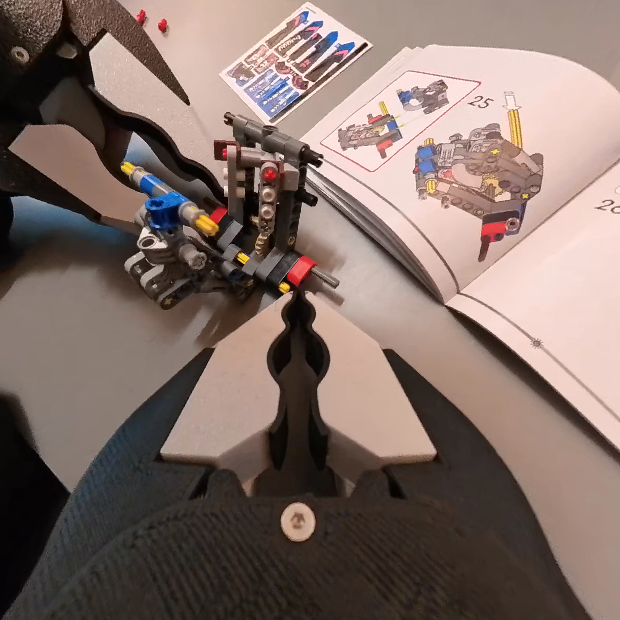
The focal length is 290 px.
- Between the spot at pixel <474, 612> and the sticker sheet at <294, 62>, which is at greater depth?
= sticker sheet at <294, 62>
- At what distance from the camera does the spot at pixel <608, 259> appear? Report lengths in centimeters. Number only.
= 12.0
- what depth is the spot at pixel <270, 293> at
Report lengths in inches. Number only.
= 6.4
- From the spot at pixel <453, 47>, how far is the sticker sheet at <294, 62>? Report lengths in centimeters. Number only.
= 10.3
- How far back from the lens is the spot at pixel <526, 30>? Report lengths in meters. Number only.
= 0.174
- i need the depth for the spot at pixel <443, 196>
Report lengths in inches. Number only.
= 5.2
